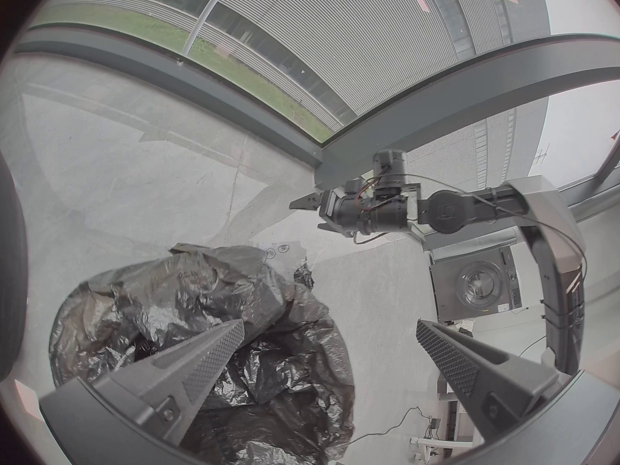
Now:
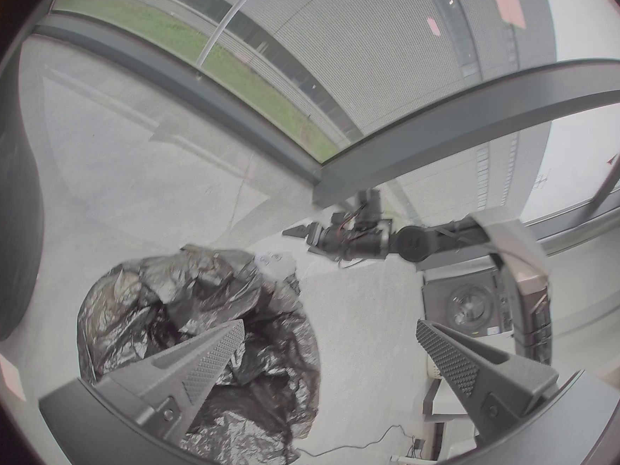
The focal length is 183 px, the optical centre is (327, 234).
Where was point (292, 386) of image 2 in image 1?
[322, 403]
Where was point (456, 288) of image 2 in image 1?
[465, 266]
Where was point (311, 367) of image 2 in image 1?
[345, 382]
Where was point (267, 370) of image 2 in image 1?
[290, 387]
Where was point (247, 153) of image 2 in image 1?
[240, 137]
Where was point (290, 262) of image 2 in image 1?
[299, 252]
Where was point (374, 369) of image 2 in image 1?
[391, 354]
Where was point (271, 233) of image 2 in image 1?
[274, 222]
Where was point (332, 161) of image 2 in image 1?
[331, 142]
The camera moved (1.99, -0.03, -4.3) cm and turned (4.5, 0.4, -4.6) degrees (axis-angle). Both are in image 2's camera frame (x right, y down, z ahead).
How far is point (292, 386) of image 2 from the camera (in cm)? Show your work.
Match in image 1: (322, 403)
Lens distortion: too large to triangulate
Depth ≈ 17.2 cm
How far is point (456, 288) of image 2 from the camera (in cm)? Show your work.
Match in image 1: (465, 266)
Lens distortion: too large to triangulate
Depth ≈ 152.0 cm
